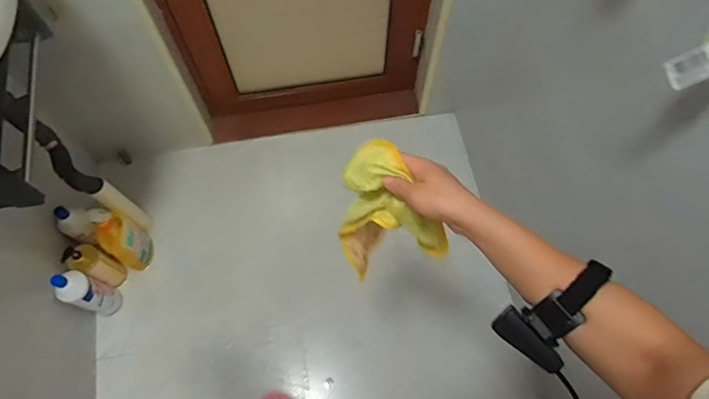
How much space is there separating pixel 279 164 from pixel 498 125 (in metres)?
0.641

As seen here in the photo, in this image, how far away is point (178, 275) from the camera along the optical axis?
4.524 ft

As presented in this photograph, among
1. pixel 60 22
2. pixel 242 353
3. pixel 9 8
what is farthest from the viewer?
pixel 242 353

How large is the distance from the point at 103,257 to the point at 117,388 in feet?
1.093

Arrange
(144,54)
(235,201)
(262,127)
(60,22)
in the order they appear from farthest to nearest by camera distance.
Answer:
(262,127)
(235,201)
(144,54)
(60,22)

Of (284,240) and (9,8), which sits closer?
(9,8)

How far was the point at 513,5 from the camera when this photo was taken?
1.050 m

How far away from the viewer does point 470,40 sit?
1242 mm

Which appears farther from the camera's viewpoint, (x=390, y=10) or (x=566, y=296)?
(x=390, y=10)

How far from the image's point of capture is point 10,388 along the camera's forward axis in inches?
41.69

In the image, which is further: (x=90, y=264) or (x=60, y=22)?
(x=90, y=264)

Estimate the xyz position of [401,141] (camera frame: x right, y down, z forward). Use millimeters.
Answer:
(159, -197, 1660)

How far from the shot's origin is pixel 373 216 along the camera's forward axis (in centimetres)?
61.1

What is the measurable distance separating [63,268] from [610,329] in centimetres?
122.1

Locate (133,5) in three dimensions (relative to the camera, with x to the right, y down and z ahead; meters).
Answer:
(-0.462, -0.407, 1.025)

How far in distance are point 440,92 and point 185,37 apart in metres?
0.749

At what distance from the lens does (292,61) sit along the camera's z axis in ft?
4.876

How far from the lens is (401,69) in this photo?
60.49 inches

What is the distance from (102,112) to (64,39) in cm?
32.3

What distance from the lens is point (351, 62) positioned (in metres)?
1.523

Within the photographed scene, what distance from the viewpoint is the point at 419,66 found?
150.5cm

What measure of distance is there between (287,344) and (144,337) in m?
0.377

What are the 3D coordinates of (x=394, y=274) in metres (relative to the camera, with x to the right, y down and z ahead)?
(0.114, 0.212, 1.381)
